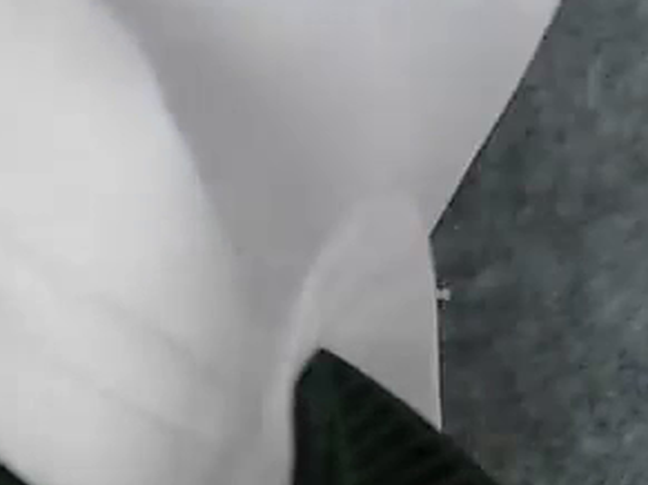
Q: Is the point at [450, 361] set back farther from the camera than the point at [415, 446]?
A: Yes.
Q: What's the distance from my viewpoint to the point at [364, 103]?
A: 17.1cm.
Q: Does the point at [593, 254] appear deeper in the image than the point at [337, 61]?
A: Yes.
